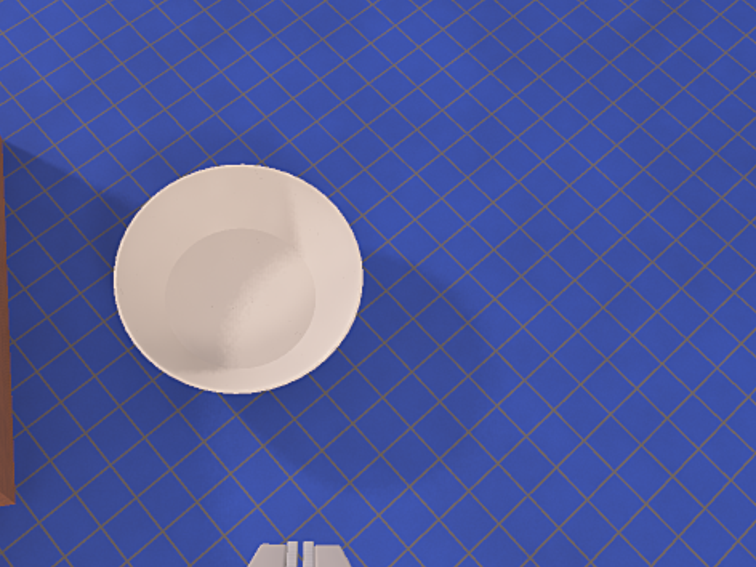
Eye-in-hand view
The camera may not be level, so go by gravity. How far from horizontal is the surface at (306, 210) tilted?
57 degrees
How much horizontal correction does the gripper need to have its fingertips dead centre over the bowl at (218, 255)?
148 millimetres
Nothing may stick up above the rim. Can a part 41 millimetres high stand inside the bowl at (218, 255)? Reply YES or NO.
NO
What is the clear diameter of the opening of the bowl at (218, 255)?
102 millimetres
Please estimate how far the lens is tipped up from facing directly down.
23 degrees
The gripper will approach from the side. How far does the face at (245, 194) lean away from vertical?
35 degrees
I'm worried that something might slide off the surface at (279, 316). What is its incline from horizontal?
0 degrees
